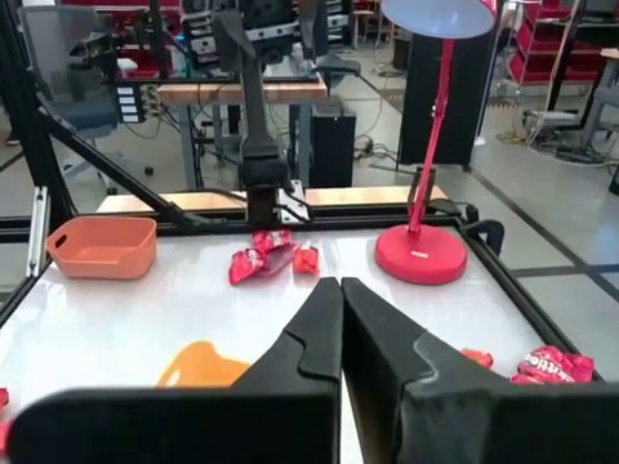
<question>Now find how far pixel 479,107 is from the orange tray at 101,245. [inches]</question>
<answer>117</answer>
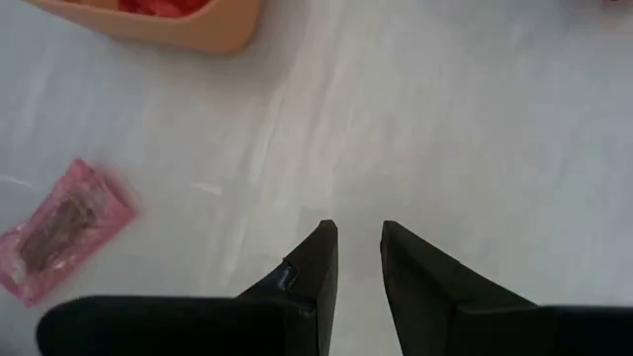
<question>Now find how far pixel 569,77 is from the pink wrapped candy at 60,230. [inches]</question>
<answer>14</answer>
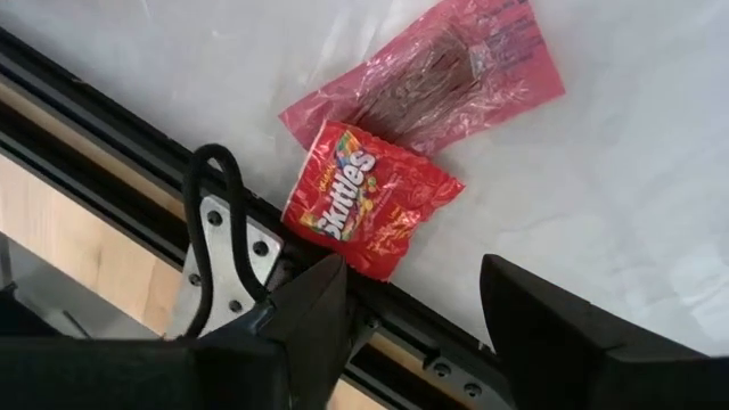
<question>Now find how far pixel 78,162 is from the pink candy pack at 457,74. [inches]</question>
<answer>10</answer>
